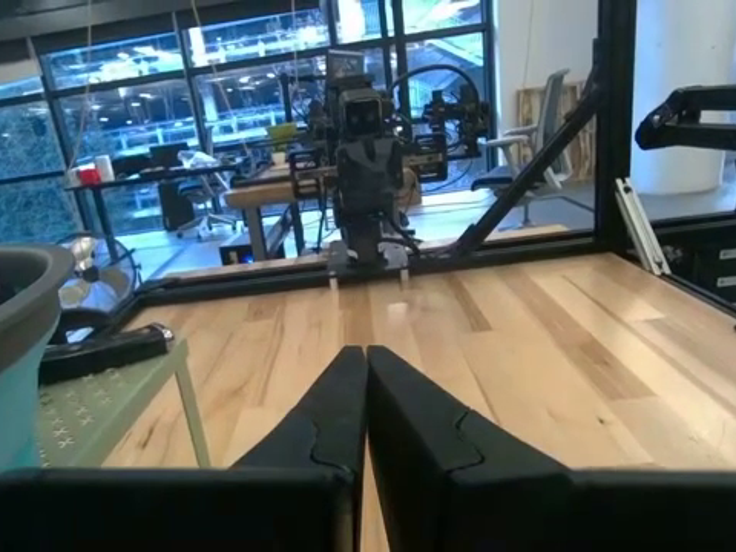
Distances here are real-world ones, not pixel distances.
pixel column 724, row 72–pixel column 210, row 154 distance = 4.13 meters
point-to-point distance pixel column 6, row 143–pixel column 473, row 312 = 5.23 meters
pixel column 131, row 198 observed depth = 4.37 meters
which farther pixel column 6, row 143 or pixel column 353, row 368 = Pixel column 6, row 143
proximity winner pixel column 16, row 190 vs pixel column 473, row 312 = Pixel column 473, row 312
